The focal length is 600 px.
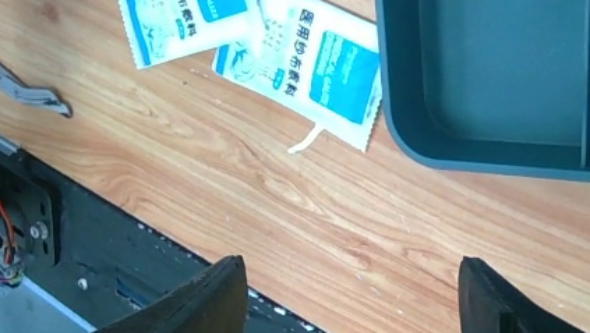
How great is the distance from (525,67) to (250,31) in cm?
13.8

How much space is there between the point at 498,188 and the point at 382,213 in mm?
62

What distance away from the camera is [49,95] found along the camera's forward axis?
433 millimetres

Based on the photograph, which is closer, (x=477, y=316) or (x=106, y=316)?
(x=477, y=316)

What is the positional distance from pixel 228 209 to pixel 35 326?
0.299m

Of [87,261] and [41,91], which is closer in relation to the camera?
[41,91]

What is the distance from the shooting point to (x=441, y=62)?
24.5 centimetres

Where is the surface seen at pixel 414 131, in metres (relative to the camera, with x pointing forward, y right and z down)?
(0.245, 0.050, -0.014)

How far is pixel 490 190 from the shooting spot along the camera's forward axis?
25.0 cm

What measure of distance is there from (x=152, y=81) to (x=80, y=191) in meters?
0.128

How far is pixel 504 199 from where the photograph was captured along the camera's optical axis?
9.75 inches

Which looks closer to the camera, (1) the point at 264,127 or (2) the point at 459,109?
(2) the point at 459,109

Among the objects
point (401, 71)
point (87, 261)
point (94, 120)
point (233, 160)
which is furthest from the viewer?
point (87, 261)

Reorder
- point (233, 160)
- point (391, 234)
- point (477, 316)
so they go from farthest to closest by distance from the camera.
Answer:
point (233, 160), point (391, 234), point (477, 316)

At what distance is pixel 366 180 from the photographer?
0.953ft

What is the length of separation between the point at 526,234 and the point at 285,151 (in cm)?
13.1

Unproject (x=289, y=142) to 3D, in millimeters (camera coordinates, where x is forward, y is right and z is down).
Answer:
(314, -2, -12)

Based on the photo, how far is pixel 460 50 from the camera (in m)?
0.239

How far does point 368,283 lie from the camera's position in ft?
1.009

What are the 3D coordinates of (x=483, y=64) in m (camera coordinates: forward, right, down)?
(0.234, 0.076, -0.041)

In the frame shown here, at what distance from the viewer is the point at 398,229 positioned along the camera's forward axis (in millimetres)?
287

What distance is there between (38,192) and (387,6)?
1.100 ft

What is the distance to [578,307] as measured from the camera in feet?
0.786
